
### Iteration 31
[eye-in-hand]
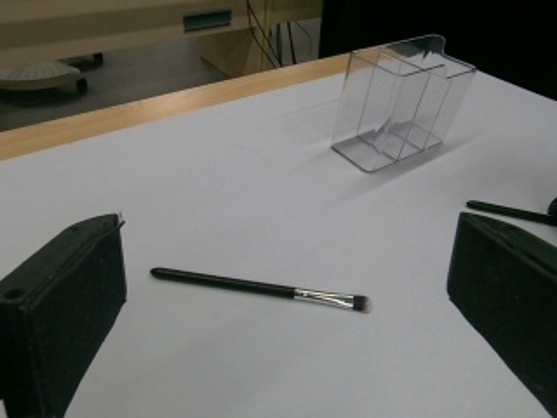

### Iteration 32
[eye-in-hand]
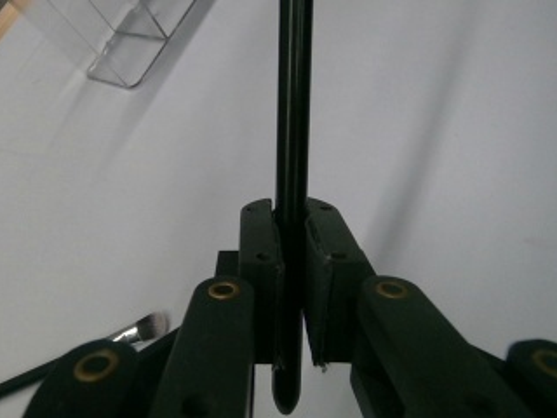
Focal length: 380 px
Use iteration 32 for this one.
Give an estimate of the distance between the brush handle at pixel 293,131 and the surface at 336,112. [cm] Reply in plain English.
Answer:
My estimate is 12 centimetres.
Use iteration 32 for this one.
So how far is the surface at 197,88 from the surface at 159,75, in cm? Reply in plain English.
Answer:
roughly 4 centimetres
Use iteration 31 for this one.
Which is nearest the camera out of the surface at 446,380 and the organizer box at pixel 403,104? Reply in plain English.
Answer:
Pretty sure it's the surface at 446,380.
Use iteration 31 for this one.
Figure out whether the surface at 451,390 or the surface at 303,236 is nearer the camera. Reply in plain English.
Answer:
The nearer one is the surface at 451,390.
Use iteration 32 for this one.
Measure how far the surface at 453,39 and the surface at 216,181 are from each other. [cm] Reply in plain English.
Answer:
approx 14 centimetres
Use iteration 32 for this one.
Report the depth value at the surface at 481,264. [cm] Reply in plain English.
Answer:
About 15 centimetres from the camera.
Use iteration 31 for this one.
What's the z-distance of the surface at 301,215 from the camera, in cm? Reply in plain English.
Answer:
I'd say 33 centimetres.
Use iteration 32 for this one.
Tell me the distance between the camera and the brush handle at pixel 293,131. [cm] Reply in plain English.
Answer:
Maybe 8 centimetres.
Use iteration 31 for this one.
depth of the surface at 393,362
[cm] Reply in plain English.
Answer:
Roughly 24 centimetres.
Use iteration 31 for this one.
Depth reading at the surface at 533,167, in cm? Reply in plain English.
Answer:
The depth is 42 centimetres.
